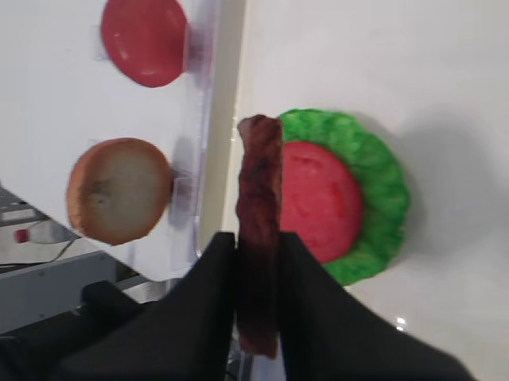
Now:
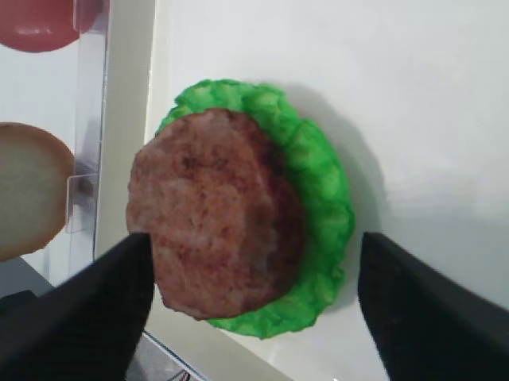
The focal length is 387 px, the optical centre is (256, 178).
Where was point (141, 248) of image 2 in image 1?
on the gripper
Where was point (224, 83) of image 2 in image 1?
[310, 111]
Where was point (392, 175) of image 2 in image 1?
[428, 169]
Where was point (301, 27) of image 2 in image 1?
[362, 72]
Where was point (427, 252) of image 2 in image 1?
[453, 218]
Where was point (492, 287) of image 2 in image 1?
[496, 238]
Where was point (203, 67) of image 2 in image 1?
[283, 98]
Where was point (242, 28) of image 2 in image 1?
[315, 72]
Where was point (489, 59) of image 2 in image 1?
[490, 96]
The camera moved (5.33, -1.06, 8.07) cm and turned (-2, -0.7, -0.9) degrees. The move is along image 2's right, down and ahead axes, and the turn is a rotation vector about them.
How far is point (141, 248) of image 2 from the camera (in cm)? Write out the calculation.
Same point in image 1: it moves with the camera, so can't triangulate
Depth by eye ~ 11.0 cm
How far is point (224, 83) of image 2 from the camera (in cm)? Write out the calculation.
Same point in image 1: (310, 111)
Lens distortion: small
Without the rotation = (310, 111) rotated by (2, 0.7, 0.9) degrees = (316, 98)
Shift in x = 316 - 224 = 92 px
Pixels from centre = 316 - 256 = 60 px
Depth = (focal length * move right - pixels from centre * move ahead) / shift = (387 * 5.33 - 60 * 8.07) / 92 = (2062.71 - 484.2) / 92 = 1578.51 / 92 = 17.2 cm
